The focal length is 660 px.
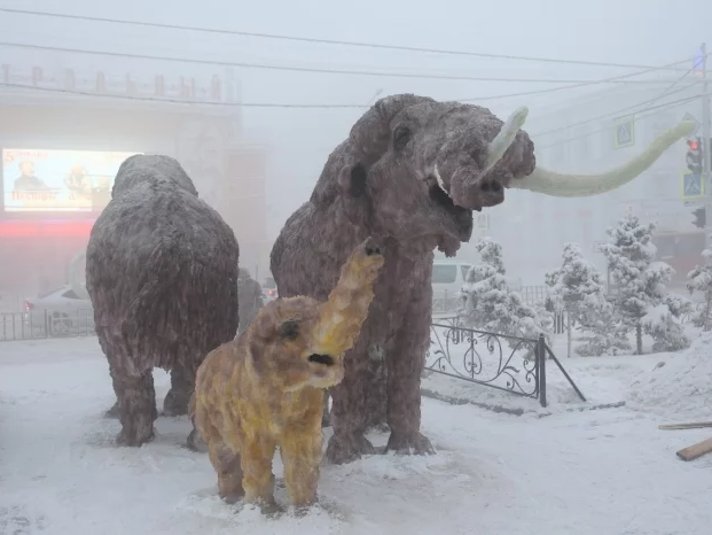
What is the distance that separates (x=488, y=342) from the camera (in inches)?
259

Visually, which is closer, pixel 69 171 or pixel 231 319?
pixel 231 319

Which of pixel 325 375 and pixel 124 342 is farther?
pixel 124 342

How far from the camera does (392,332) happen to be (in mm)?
3470

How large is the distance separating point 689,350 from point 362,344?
11.4 feet

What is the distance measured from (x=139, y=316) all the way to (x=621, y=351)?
6.91 metres

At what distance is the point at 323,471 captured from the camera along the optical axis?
334 centimetres

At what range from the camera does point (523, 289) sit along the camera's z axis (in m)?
12.9

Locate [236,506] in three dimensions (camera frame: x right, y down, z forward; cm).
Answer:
(-51, 101, 279)

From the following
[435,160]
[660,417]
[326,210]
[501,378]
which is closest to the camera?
[435,160]

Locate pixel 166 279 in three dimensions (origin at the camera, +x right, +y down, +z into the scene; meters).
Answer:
(-1.03, 0.07, 3.57)

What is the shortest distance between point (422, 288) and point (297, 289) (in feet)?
2.23

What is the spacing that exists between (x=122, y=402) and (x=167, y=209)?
1.17m

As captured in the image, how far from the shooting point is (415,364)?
359 cm

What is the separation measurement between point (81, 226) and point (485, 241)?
41.5 feet

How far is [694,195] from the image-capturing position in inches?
378

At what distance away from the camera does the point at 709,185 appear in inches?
373

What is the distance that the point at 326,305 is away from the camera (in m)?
2.36

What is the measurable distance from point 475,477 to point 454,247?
1.24m

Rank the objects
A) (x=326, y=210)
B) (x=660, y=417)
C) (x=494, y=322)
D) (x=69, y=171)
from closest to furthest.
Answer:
(x=326, y=210), (x=660, y=417), (x=494, y=322), (x=69, y=171)

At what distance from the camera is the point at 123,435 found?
12.8ft

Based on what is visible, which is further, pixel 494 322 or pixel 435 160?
pixel 494 322

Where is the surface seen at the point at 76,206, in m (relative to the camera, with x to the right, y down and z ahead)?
(-7.30, -1.60, 17.16)
